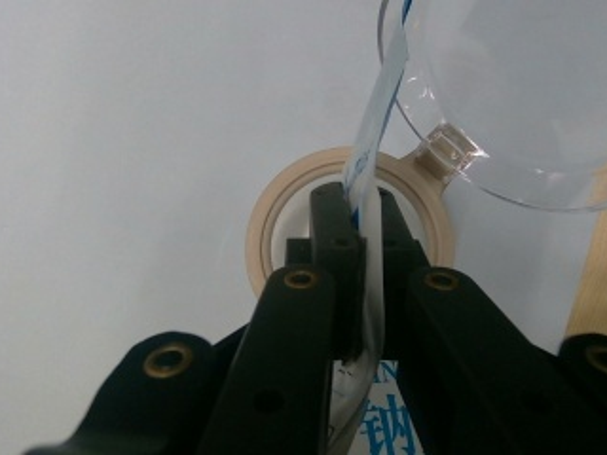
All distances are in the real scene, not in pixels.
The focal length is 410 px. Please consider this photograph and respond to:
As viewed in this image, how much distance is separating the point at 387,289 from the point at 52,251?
250 mm

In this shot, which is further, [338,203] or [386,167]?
[386,167]

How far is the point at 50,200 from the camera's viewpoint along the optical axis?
0.269m

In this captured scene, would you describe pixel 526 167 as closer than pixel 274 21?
Yes

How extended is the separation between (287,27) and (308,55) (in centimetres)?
2.4

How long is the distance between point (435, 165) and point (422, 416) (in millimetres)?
101

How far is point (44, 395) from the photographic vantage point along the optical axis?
0.257 meters

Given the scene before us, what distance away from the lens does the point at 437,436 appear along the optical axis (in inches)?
2.59

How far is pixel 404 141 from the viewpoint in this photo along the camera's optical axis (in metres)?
0.253

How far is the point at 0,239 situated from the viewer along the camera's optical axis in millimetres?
269

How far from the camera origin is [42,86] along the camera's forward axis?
10.88 inches

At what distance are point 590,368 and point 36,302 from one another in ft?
0.963

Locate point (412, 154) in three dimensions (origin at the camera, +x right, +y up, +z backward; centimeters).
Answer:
(4.3, 2.8, -15.9)

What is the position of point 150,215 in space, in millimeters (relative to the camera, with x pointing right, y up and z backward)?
(-95, 8, -262)

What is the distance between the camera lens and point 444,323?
6.6 centimetres

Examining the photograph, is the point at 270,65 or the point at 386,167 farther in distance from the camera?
the point at 270,65

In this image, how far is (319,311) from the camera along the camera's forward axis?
0.070 metres

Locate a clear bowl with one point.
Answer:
(545, 86)

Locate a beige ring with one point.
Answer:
[274, 215]
